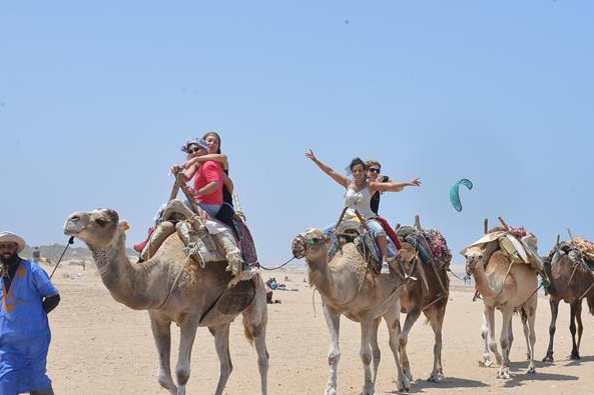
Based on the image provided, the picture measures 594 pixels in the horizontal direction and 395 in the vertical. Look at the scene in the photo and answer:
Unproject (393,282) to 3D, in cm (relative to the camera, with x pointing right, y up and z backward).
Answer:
(137, -121, -1181)

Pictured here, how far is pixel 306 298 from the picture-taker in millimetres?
34056

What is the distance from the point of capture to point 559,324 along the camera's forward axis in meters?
26.7

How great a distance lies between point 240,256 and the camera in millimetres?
10027

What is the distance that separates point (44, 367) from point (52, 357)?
21.9 feet

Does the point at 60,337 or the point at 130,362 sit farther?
the point at 60,337

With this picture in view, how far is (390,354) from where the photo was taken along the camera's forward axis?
17796 millimetres

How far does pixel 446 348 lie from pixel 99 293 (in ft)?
45.0

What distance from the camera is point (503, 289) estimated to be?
14.3 m

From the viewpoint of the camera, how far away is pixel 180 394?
966 cm

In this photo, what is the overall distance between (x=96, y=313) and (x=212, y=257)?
1430cm

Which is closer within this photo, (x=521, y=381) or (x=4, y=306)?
(x=4, y=306)

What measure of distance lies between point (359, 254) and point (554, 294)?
7811 millimetres

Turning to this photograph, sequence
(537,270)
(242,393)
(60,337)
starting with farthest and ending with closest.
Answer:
(60,337), (537,270), (242,393)

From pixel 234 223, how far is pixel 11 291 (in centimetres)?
284

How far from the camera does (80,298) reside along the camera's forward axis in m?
26.5

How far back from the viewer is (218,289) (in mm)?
10121

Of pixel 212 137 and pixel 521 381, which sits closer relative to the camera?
pixel 212 137

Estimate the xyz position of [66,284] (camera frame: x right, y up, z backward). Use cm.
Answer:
(-856, -325, -3115)

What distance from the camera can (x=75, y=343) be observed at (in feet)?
57.6

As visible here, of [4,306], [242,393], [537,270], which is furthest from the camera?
[537,270]

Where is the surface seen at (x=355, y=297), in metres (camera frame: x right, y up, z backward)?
(0.78, -1.35, -11.15)

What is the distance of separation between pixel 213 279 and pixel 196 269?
1.03 ft
